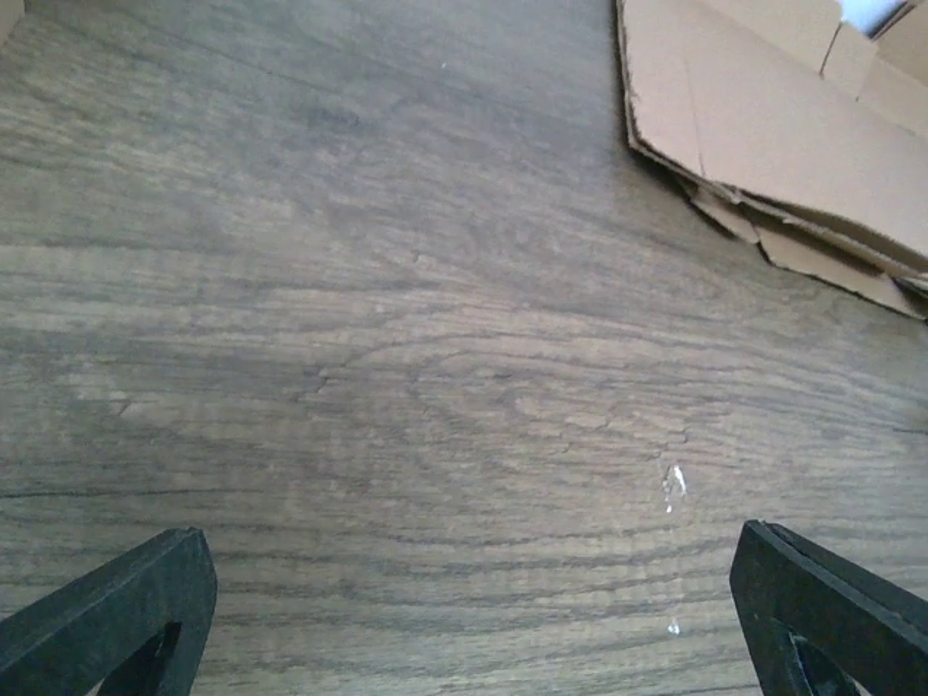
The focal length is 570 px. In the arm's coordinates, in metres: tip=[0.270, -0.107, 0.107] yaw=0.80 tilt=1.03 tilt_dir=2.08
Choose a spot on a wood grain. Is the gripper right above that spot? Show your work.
Wood grain: pixel (358, 311)
Spot straight below the gripper: (340, 615)
Offset right in the picture ≈ -0.005 m (as if seen from straight overhead; perspective puts the point's pixel right of the landing spot)
Offset up in the picture ≈ 0.108 m
Picture right, in the arm's axes = (cos(yaw), sin(yaw)) = (cos(0.80), sin(0.80)) = (0.697, 0.717)
Picture up, in the arm's axes = (-sin(yaw), cos(yaw)) = (-0.717, 0.697)
Move = offset right × picture right + offset up × picture up = -0.005 × (0.697, 0.717) + 0.108 × (-0.717, 0.697) = (-0.081, 0.072) m
Goal = tip + move = (0.270, -0.107) + (-0.081, 0.072) = (0.189, -0.035) m
Distance to move = √((-0.081)² + 0.072²) = 0.108 m
Lined up (within 0.02 m)? 0.108 ≥ 0.02, so no
